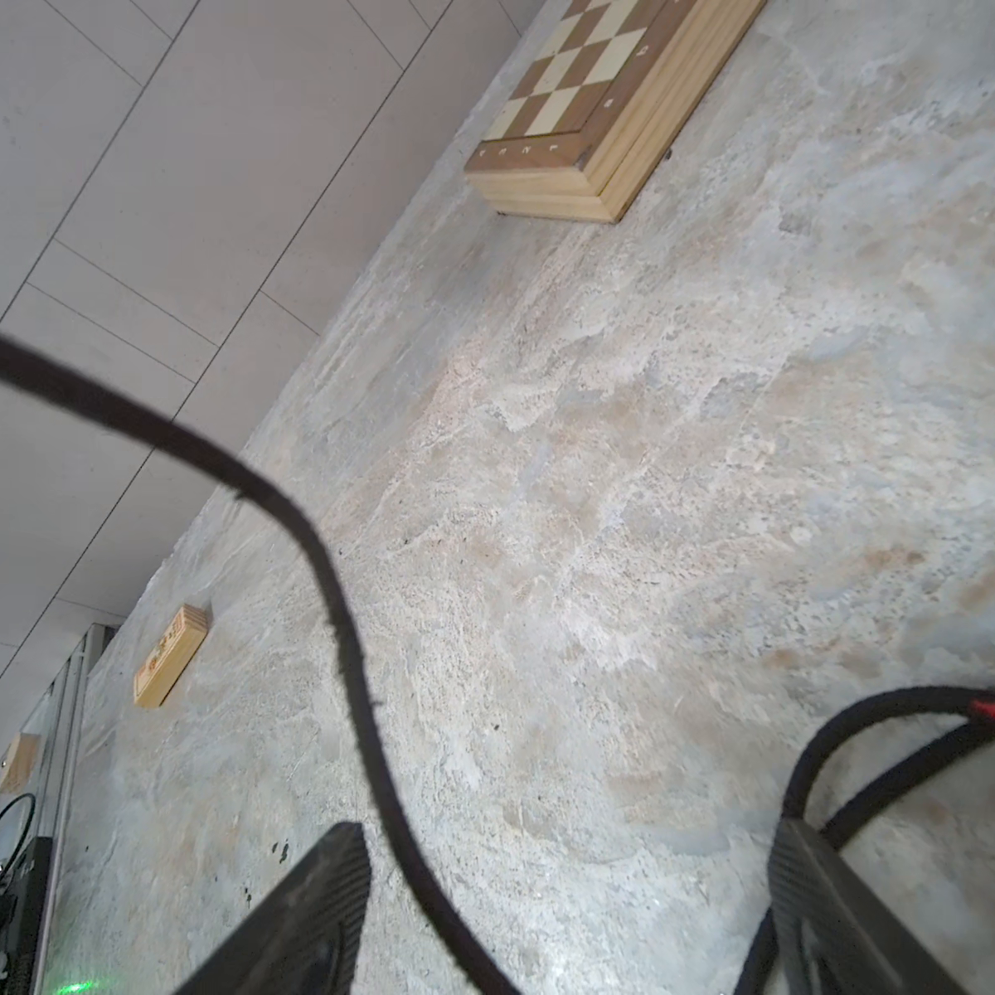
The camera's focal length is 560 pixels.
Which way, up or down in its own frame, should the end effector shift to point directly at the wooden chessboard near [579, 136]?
up
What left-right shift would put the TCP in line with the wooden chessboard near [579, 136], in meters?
right by 0.010m
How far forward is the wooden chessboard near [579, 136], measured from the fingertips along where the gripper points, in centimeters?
23.5cm
